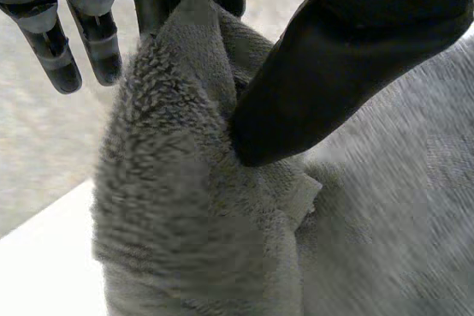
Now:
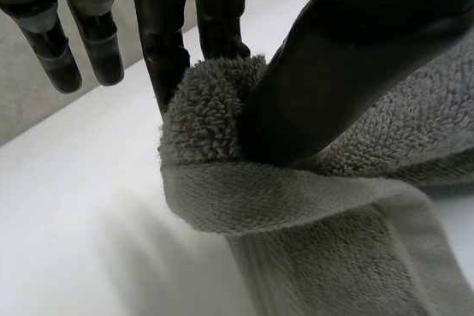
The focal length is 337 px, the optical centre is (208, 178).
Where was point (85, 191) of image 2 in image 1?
[73, 312]
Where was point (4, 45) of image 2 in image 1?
[4, 139]
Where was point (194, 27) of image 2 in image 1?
hidden
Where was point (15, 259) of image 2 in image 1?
out of view
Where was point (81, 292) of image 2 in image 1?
out of view
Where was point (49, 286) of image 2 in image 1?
out of view
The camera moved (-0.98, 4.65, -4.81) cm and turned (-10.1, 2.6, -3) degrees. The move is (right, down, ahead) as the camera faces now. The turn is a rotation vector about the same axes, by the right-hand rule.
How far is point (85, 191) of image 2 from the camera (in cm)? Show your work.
In image 1: (73, 312)
Lens distortion: small
Corrected for the turn = (73, 312) rotated by (10.1, -2.6, 3) degrees = (57, 242)
Disparity in y = 242 - 191 = 51 px
Pixels from centre = 242 - 178 = 64 px
Depth = (focal length × move down - pixels from centre × move ahead) / disparity = (337 × 4.65 - 64 × (-4.81)) / 51 = (1567.05 - (-307.84)) / 51 = 1874.89 / 51 = 36.8 cm
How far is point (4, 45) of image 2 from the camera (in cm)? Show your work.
In image 1: (4, 139)
Lens distortion: small
Corrected for the turn = (4, 139) rotated by (10.1, -2.6, 3) degrees = (-22, 63)
Disparity in x = -22 - 4 = -26 px
Pixels from centre = -22 - 208 = -230 px
Depth = (focal length × move right - pixels from centre × move ahead) / disparity = (337 × (-0.98) - (-230) × (-4.81)) / (-26) = (-330.26 - 1106.3) / (-26) = -1436.56 / (-26) = 55.3 cm
